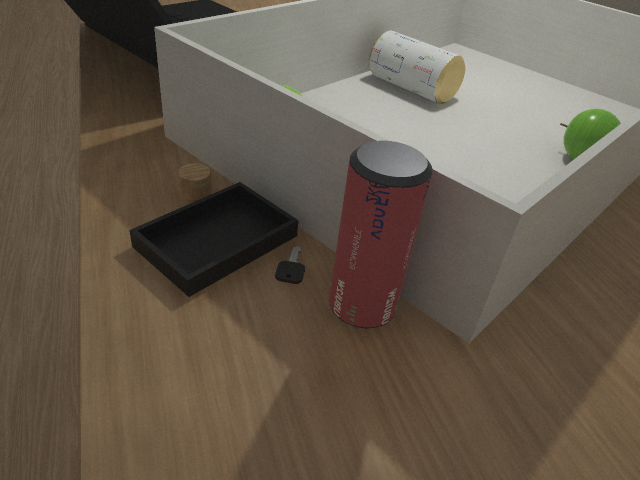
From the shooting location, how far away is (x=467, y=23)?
3.015 feet

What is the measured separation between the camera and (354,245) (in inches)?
13.97

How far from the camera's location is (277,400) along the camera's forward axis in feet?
1.134

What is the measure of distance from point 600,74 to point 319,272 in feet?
2.042

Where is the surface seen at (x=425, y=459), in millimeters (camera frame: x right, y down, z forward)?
(64, 133, 323)

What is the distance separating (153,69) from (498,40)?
56.1 centimetres

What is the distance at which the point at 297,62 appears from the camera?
68.4 centimetres

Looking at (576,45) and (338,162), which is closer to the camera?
(338,162)

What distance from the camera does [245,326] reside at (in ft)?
1.286

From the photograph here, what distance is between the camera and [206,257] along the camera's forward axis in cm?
44.3

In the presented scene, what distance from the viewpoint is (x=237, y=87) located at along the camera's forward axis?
471 mm

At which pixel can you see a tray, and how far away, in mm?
(213,237), 464 mm

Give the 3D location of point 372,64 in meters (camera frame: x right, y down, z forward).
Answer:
(0.075, -0.249, 0.756)

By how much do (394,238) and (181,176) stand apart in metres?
0.241

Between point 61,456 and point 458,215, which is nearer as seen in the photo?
point 458,215

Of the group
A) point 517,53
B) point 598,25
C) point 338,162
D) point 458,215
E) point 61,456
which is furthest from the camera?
point 61,456

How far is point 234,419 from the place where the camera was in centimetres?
33.2

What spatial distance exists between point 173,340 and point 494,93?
0.614 m
